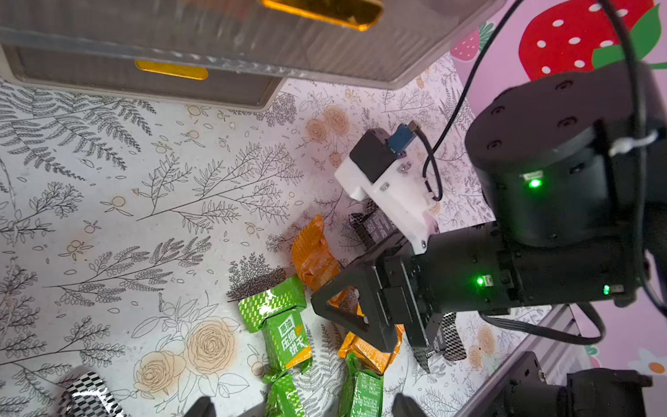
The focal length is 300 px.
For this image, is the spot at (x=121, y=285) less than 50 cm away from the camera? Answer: Yes.
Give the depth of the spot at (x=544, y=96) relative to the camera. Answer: About 16.3 cm.
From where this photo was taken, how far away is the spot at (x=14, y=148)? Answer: About 19.2 cm.
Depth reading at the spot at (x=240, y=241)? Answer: About 26.4 cm.
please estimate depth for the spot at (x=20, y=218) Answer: About 18.2 cm.
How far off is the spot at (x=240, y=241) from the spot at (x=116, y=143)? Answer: About 12.1 cm.
